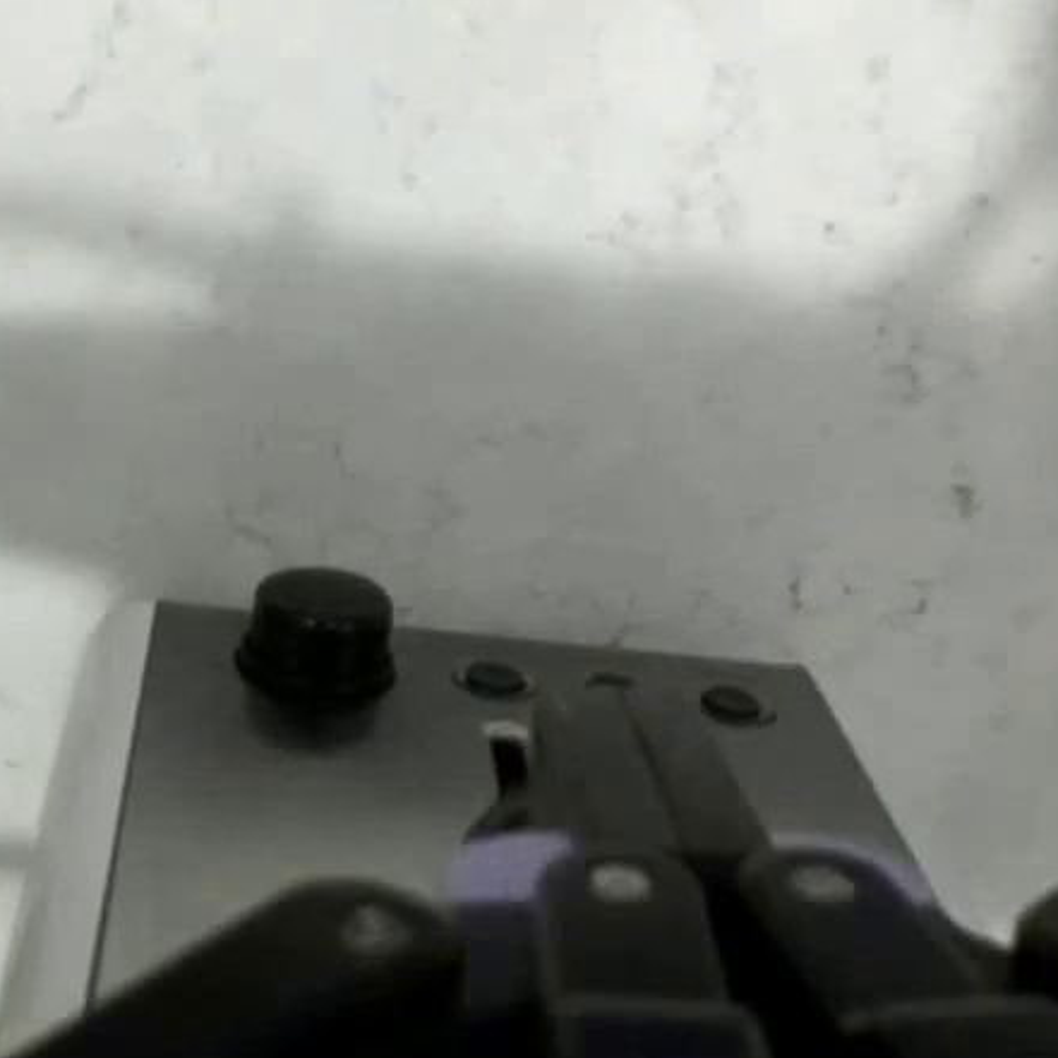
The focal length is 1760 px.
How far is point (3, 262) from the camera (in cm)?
33.9
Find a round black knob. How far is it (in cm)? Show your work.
Location: (315, 658)
Opposite edges: (243, 639), (389, 639)
Span in pixels = 389 - 243 = 146 px
Real span ≈ 2.6 cm
Distance = focal length * real span / span in pixels = 1760 * 2.6 / 146 = 31.3 cm
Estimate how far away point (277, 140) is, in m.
0.330
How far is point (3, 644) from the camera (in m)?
0.374
